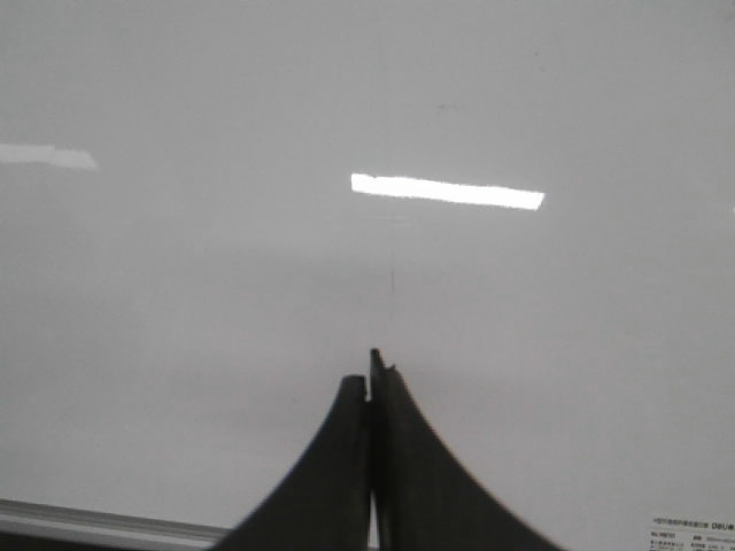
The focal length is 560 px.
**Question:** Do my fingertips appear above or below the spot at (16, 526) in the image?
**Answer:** The fingertips appear above the spot at (16, 526) in the image.

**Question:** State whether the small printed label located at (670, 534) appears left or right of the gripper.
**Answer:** To reach the small printed label located at (670, 534), the hand has to go right.

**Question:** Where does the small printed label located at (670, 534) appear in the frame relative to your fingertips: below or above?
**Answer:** In the frame, the small printed label located at (670, 534) is below the fingertips.

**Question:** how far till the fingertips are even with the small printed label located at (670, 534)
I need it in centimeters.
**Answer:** Moving straight along its axis, the tool tip reaches the level of the small printed label located at (670, 534) after 14.7 centimeters.

